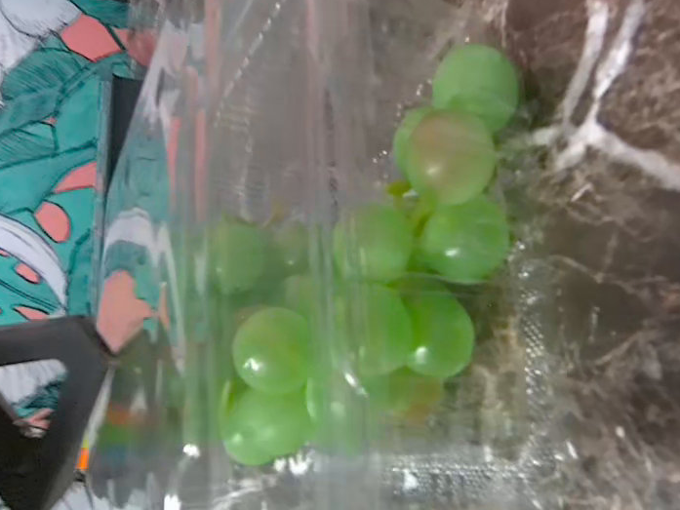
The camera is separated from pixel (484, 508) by 14.6 centimeters.
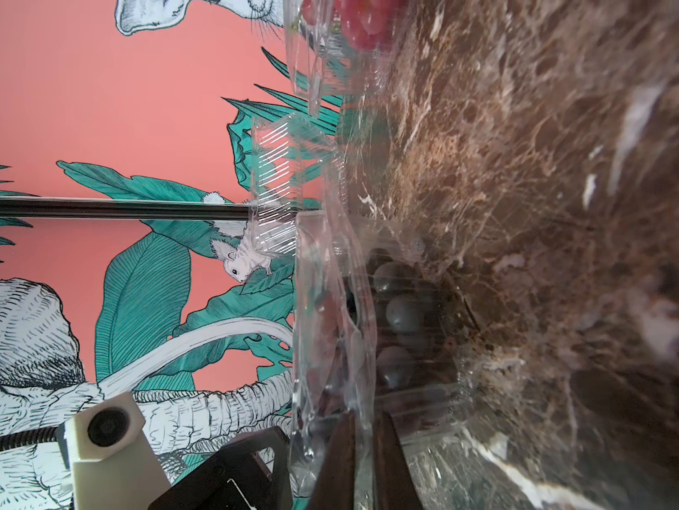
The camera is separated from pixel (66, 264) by 76.0 centimeters.
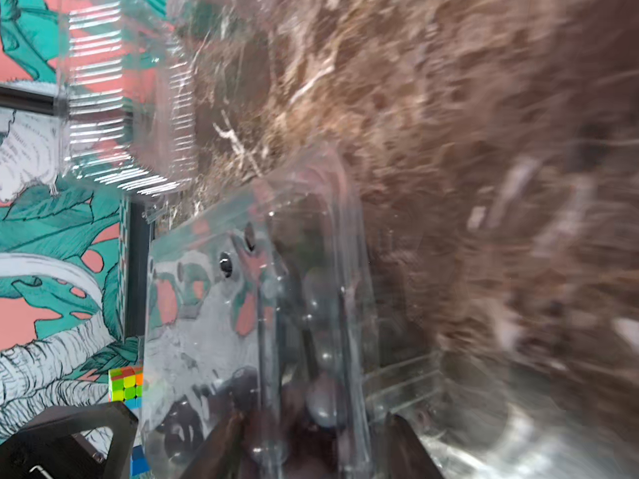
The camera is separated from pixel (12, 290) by 59.1 centimeters.
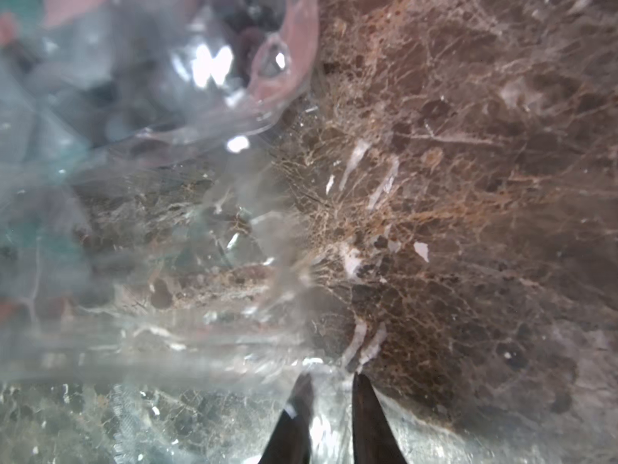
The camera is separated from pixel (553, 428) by 8.6 centimeters.
